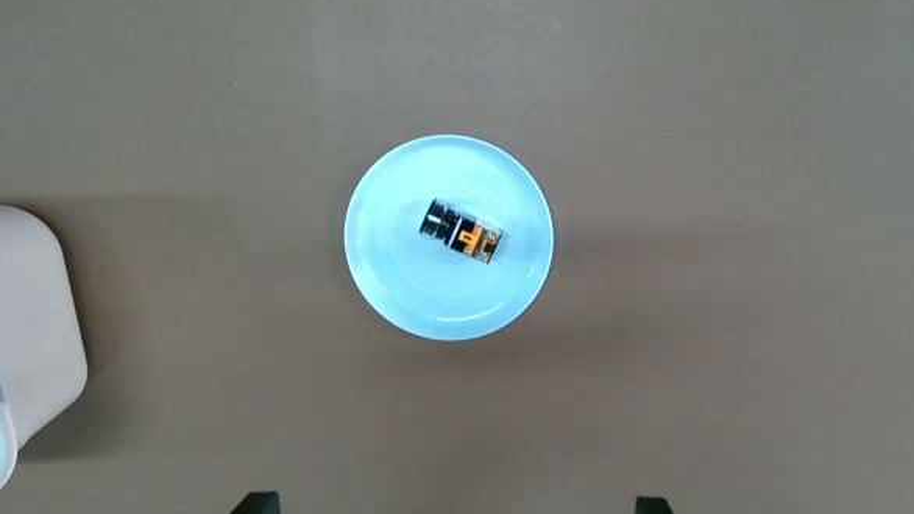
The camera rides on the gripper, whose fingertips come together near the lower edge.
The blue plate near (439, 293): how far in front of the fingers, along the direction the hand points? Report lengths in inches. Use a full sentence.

Moving straight along its axis, the tool tip reaches the level of the blue plate near (439, 293) after 16.0 inches.

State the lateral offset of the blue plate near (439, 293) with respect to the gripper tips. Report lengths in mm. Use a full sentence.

The side-to-side move that centers the gripper on the blue plate near (439, 293) is 45 millimeters left.

